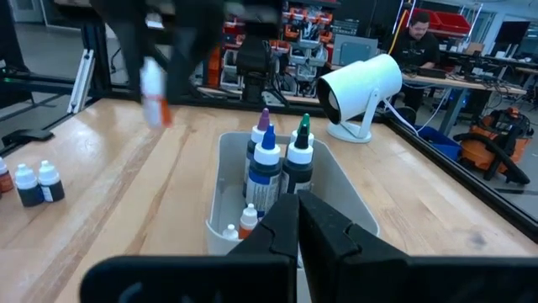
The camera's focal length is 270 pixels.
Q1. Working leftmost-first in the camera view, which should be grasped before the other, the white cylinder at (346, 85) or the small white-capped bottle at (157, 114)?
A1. The small white-capped bottle

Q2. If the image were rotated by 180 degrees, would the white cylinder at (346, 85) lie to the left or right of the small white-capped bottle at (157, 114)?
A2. Left

